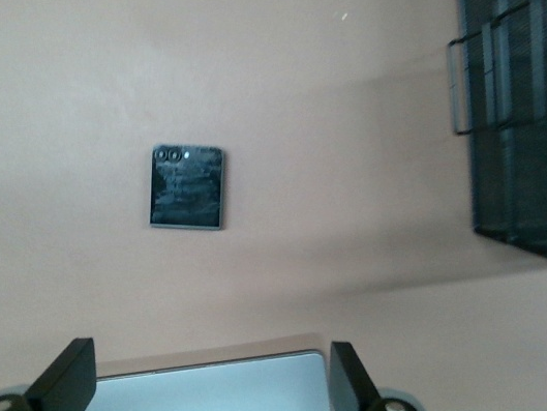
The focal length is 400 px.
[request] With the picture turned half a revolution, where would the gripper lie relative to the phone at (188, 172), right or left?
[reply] left
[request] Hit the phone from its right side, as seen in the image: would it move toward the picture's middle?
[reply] no
